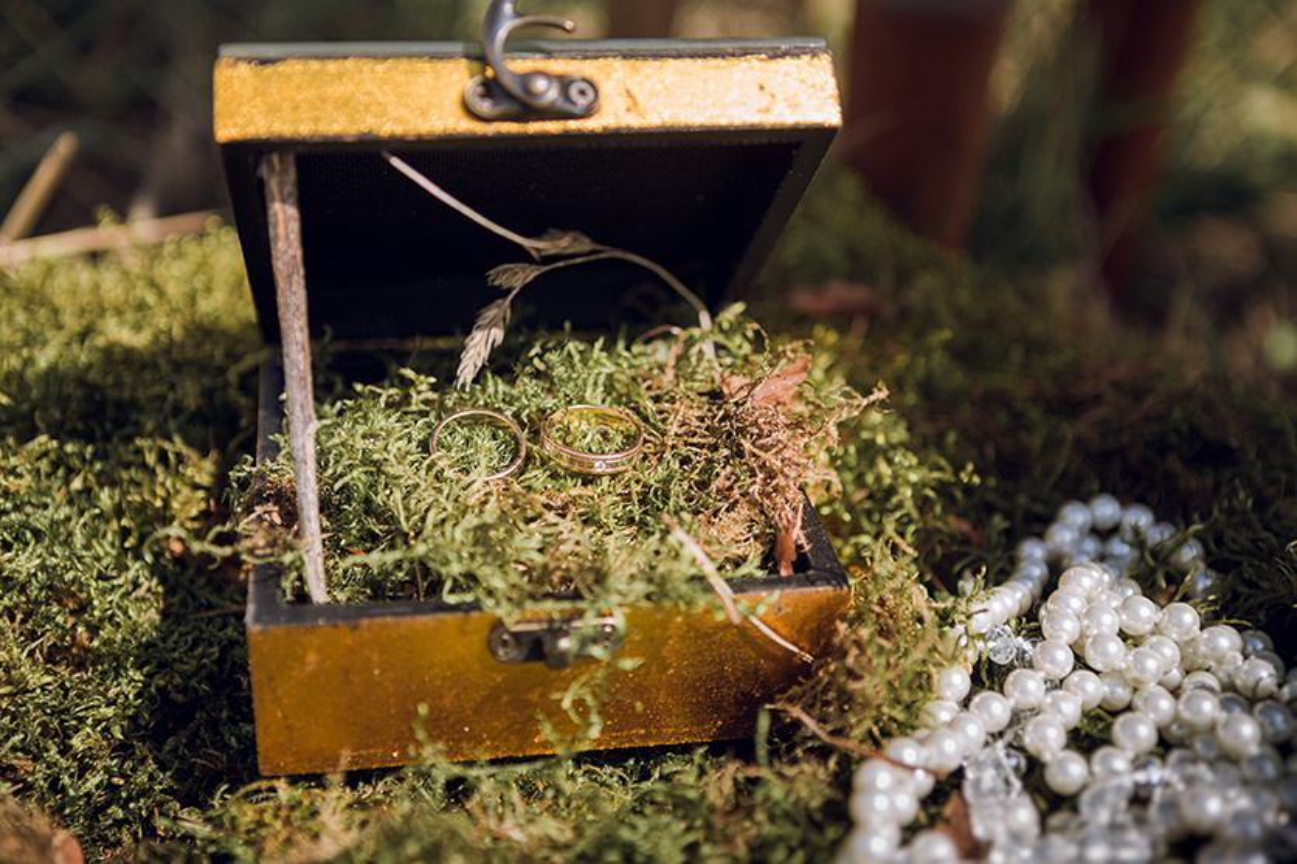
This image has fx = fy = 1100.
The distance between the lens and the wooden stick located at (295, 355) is 8 inches.
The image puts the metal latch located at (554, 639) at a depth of 8 inches.
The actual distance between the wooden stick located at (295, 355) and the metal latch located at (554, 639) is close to 3 inches.
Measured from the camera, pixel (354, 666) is 8 inches away.
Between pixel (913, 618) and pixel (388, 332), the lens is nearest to pixel (913, 618).
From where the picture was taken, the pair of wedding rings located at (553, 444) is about 9 inches away.
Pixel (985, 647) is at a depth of 9 inches.
